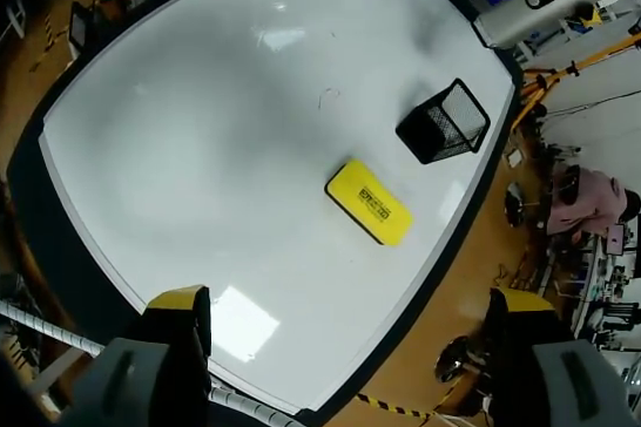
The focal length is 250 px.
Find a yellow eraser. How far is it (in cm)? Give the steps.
Location: (356, 190)
Endpoints: (355, 220), (385, 190)
Size in pixels = sqrt((385 - 355)**2 + (220 - 190)**2) = 42 px
Real size ~ 5.1 cm
Distance = focal length * real size / size in pixels = 250 * 5.1 / 42 = 30.4 cm
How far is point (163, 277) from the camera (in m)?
0.202
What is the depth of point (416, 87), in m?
0.379
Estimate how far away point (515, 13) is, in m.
0.169
